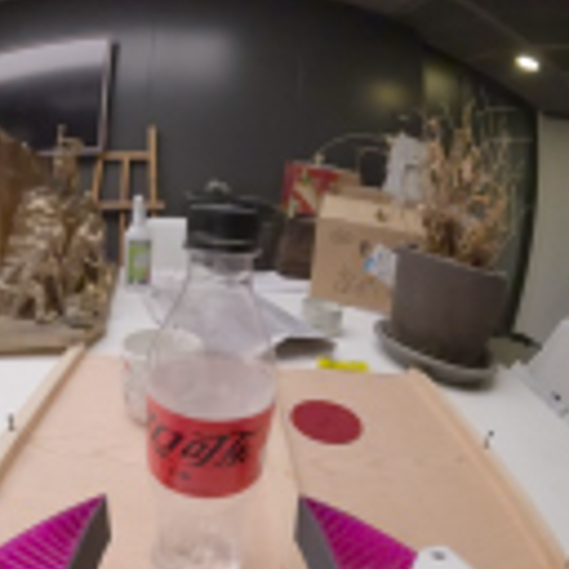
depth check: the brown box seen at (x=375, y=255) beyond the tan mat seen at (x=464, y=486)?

yes

